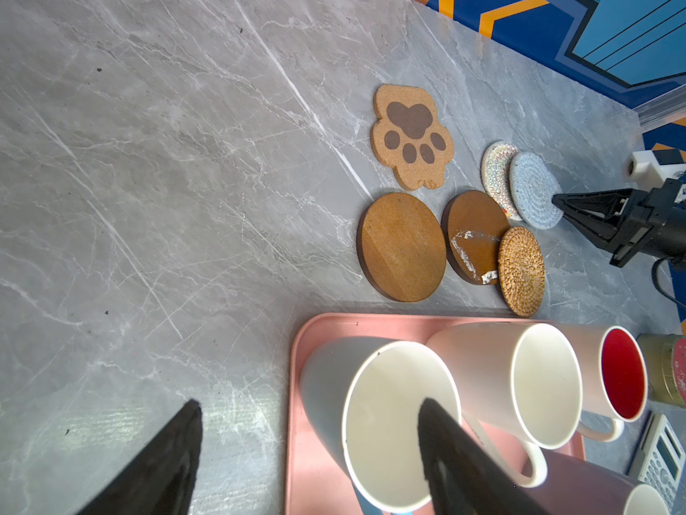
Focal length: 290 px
**Compared with the spot at pixel column 606, row 187, is the spot at pixel column 169, row 228 closer to the camera?**
yes

**Depth comparison between the spot at pixel column 134, row 79 and the spot at pixel column 316, row 86: which is farther?**
the spot at pixel column 316, row 86

**For the spot at pixel column 502, row 109 and the spot at pixel column 233, row 96, how much farther from the camera is the first in inches?**
7.7 inches

**What's the straight distance from the spot at pixel column 502, row 109 over to the spot at pixel column 316, row 86 in inches?**
11.9 inches

**Guess how far the spot at pixel column 229, row 99 is from the lens. Report lengths in inches.**
10.0 inches

